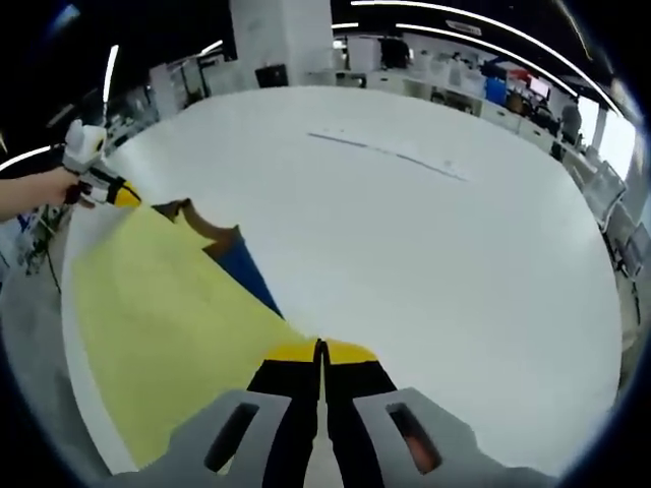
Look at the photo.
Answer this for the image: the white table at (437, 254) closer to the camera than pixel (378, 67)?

yes

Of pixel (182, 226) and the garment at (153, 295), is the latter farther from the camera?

no

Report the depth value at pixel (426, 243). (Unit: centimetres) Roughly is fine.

18 cm

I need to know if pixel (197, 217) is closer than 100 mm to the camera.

no

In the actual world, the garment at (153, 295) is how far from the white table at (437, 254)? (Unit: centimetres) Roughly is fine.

27 cm

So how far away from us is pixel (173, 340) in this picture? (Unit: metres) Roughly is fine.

0.13 m

